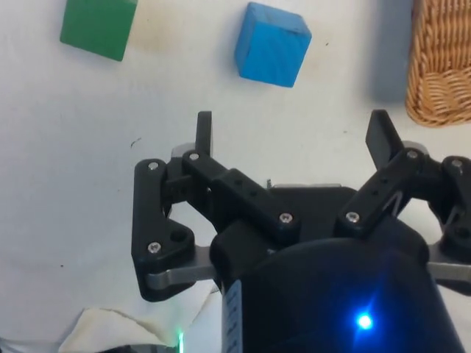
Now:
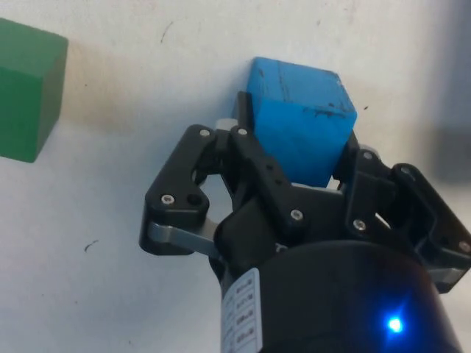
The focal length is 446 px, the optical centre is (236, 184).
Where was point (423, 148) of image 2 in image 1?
[363, 75]
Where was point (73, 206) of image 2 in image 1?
[127, 110]
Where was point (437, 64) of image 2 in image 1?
[370, 14]
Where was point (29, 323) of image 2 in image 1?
[82, 208]
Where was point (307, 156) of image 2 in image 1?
[288, 62]
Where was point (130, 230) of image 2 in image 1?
[164, 131]
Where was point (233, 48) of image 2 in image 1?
out of view
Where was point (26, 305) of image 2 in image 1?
[82, 192]
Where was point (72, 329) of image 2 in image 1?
[113, 215]
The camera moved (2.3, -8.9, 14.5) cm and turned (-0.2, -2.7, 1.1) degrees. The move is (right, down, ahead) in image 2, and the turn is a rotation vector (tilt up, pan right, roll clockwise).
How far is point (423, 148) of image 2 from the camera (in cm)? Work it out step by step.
In image 1: (363, 75)
Lens distortion: small
Without the rotation = (363, 75) rotated by (0.2, 2.7, -1.1) degrees = (384, 69)
Parallax in y = 69 - 148 = -79 px
Pixels from centre = 69 - 184 = -115 px
Depth = (focal length · move down - pixels from centre · move ahead) / parallax = (446 · (-8.9) - (-115) · 14.5) / (-79) = (-3969.4 - (-1667.5)) / (-79) = -2301.9 / (-79) = 29.1 cm
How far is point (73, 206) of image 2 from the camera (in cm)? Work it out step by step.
In image 1: (127, 110)
Lens distortion: small
Without the rotation = (127, 110) rotated by (0.2, 2.7, -1.1) degrees = (148, 111)
Parallax in y = 111 - 206 = -95 px
Pixels from centre = 111 - 184 = -73 px
Depth = (focal length · move down - pixels from centre · move ahead) / parallax = (446 · (-8.9) - (-73) · 14.5) / (-95) = (-3969.4 - (-1058.5)) / (-95) = -2910.9 / (-95) = 30.6 cm
